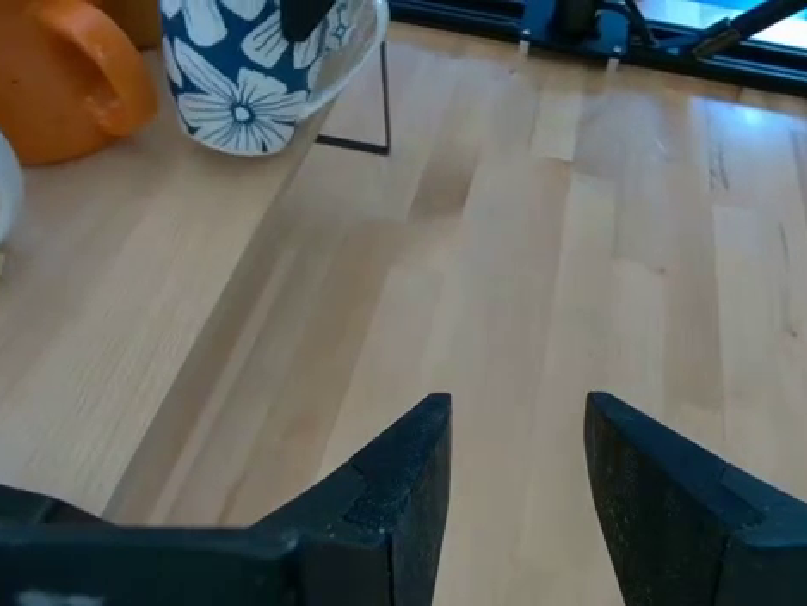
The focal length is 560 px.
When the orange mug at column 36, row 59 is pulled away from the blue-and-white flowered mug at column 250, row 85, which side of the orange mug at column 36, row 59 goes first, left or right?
Left
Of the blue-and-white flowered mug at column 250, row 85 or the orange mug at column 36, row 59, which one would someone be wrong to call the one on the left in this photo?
The blue-and-white flowered mug
